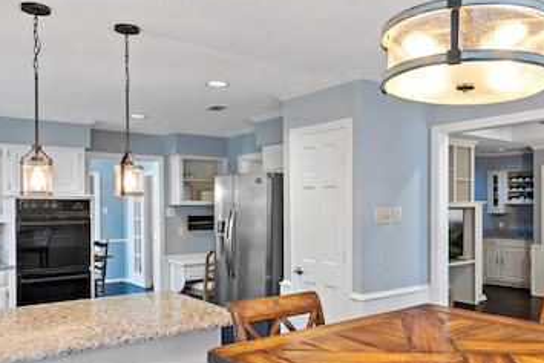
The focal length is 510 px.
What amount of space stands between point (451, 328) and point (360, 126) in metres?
2.07

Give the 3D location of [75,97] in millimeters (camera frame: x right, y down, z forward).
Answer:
(-1750, -750, 4926)

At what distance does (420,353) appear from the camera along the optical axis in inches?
65.2

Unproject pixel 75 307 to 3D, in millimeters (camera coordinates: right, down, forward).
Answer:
(-1037, 679, 2843)

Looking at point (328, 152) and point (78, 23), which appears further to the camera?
point (328, 152)

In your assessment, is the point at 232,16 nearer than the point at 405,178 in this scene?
Yes

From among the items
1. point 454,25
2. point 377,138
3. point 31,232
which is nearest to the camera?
point 454,25

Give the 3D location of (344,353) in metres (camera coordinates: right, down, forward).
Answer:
(0.25, 0.58, 1.69)

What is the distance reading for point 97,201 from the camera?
924cm

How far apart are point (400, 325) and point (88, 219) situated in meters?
4.18

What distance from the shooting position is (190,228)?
7338mm

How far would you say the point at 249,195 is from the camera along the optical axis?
17.0ft

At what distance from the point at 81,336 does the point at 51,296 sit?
3.34m

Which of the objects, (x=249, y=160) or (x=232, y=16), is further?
(x=249, y=160)

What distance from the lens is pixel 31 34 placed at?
319 cm

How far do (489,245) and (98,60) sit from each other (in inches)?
282

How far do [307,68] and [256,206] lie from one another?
173 centimetres

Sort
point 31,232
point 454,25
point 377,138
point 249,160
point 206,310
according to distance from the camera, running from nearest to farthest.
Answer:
1. point 454,25
2. point 206,310
3. point 377,138
4. point 31,232
5. point 249,160

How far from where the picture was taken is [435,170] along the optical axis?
4.07 meters

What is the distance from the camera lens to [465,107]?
377cm

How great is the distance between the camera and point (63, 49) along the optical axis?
3.47 metres

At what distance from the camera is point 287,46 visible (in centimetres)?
325

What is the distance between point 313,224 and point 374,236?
60 centimetres
